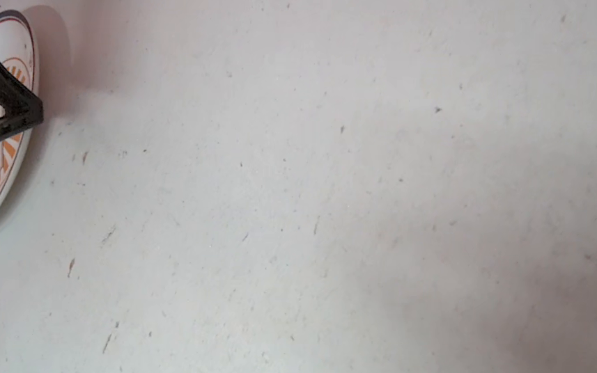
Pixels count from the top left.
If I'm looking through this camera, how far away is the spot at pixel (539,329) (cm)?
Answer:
It's 13.9 centimetres away.
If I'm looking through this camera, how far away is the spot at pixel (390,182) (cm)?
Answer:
It's 17.3 centimetres away.
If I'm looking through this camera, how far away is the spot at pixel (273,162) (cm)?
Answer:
It's 20.3 centimetres away.
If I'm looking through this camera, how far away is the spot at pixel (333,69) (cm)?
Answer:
It's 19.9 centimetres away.
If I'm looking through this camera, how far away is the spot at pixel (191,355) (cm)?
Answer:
It's 20.1 centimetres away.
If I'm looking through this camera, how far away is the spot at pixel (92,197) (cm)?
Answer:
It's 26.6 centimetres away.
